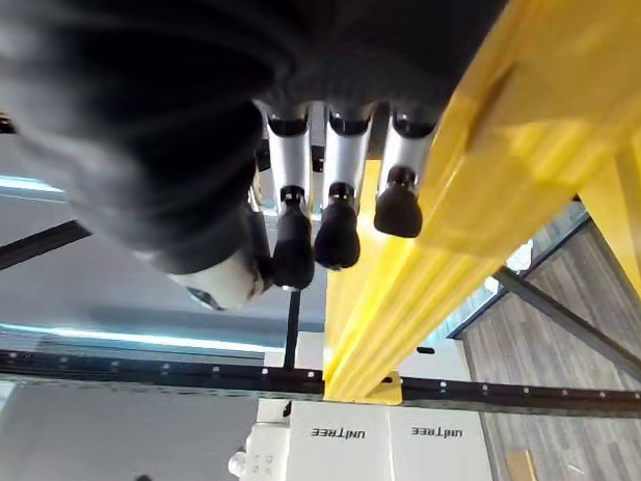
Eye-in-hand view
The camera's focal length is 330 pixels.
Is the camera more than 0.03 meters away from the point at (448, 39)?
Yes.
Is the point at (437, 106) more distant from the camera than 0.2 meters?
No.
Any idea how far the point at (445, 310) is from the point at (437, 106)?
Approximately 0.149 meters.
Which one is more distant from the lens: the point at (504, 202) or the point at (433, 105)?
The point at (504, 202).
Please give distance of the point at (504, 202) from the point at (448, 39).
Approximately 0.077 meters.
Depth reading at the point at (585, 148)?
Approximately 0.121 meters.
